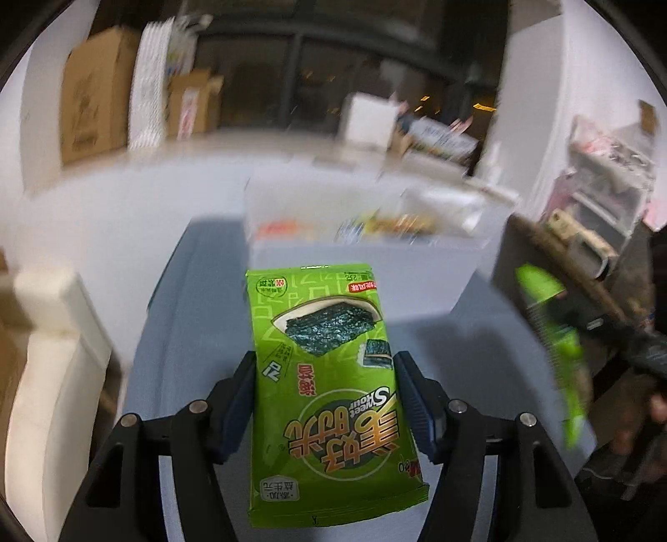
In camera coordinates, the green seaweed pack seen at [329, 375] has a depth of 10.4 centimeters.
In camera coordinates, the spot at pixel [124, 274] has a depth of 48.4 centimeters.
In camera coordinates, the spot at pixel [224, 125] has a depth of 77.7 centimeters.
In camera coordinates, the spot at pixel [368, 158] has a depth of 56.5 centimeters.
